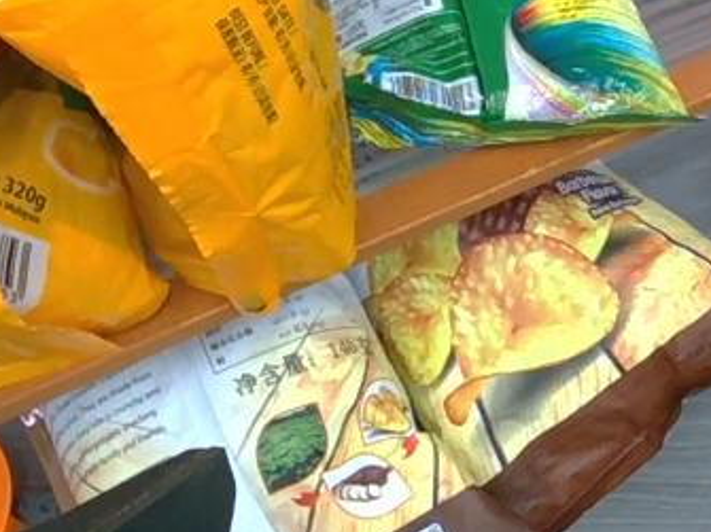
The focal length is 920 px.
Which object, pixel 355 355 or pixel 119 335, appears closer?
pixel 119 335

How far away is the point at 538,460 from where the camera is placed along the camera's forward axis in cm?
37.4

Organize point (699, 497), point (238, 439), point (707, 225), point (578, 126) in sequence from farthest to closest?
point (707, 225) → point (699, 497) → point (238, 439) → point (578, 126)

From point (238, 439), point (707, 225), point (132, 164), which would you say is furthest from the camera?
point (707, 225)

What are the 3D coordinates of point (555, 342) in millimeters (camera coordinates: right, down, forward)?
(82, 31, 369)

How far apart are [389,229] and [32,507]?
0.750 ft

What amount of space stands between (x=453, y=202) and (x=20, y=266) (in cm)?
13.6

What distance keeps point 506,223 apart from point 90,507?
0.283 m

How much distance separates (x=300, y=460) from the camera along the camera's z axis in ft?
1.136

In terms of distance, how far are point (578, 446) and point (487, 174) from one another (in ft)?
0.424

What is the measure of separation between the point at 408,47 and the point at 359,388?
4.96 inches

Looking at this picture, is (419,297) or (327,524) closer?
(327,524)

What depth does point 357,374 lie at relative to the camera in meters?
0.354

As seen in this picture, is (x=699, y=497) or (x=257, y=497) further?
(x=699, y=497)

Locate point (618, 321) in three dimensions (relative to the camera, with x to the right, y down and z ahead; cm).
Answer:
(10.8, 2.2, 36.6)

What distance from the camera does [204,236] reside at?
260mm

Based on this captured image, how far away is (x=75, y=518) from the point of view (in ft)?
0.377

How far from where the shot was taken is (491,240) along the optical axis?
14.99 inches

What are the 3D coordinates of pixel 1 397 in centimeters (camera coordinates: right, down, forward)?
(-10.6, 4.1, 29.8)

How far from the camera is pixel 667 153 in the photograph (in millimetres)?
494

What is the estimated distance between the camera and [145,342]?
302mm

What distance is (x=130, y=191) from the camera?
11.81 inches

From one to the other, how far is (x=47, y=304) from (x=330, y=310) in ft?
0.410
